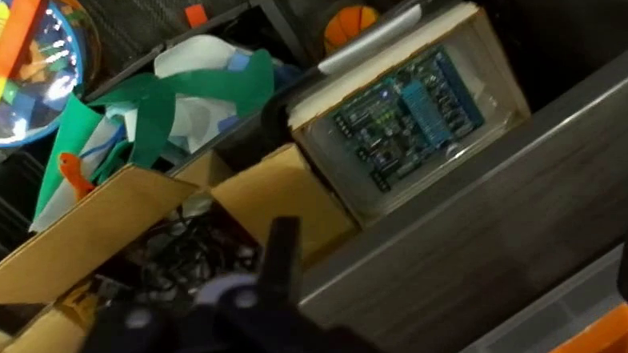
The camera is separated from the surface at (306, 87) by 56.0 cm.
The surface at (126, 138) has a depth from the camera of 86.2 cm.
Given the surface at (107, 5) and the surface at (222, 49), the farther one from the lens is the surface at (107, 5).
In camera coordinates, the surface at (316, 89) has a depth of 55.8 cm.
